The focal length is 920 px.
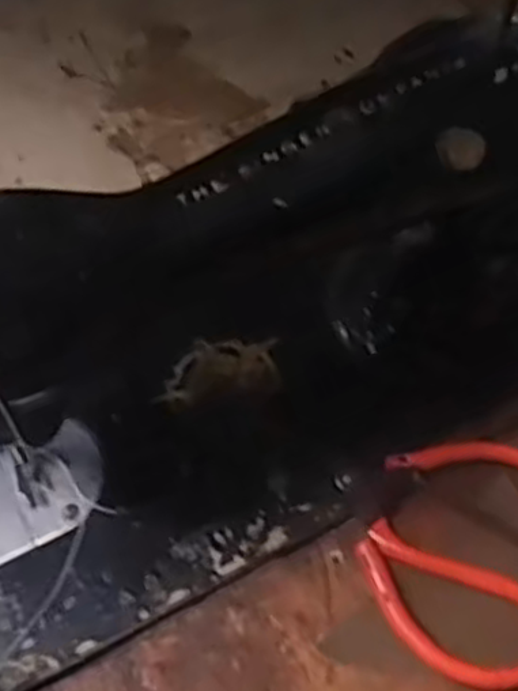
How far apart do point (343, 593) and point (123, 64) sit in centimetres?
35.9

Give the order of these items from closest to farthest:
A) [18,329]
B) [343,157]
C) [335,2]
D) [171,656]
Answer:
[18,329] → [343,157] → [171,656] → [335,2]

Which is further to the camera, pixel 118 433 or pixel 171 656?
pixel 118 433

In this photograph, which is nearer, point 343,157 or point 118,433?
point 343,157

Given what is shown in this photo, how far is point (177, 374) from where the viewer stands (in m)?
0.48

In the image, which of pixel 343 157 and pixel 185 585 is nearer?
pixel 343 157

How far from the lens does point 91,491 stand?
45.5cm

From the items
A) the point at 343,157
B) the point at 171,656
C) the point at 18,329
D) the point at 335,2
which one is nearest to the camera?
the point at 18,329

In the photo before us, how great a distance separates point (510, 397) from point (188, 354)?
0.556 feet

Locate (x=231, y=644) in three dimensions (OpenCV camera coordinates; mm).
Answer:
(-12, 132, 423)

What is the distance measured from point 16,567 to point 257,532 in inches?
4.38

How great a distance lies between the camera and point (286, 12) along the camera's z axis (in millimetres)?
607

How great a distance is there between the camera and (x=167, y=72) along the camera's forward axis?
0.59 metres

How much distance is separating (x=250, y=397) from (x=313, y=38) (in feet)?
0.84

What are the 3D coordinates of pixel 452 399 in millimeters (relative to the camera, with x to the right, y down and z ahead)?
(102, 28, 485)

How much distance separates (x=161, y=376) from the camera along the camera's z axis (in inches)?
19.02

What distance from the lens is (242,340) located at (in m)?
0.49

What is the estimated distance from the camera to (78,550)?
1.453 ft

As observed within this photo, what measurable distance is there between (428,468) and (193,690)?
146 millimetres

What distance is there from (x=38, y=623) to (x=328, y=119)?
0.840ft

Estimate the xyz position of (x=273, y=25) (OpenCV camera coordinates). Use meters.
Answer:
(0.010, -0.215, 0.604)

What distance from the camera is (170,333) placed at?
48.9 centimetres

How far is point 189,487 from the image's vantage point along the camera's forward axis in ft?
1.50
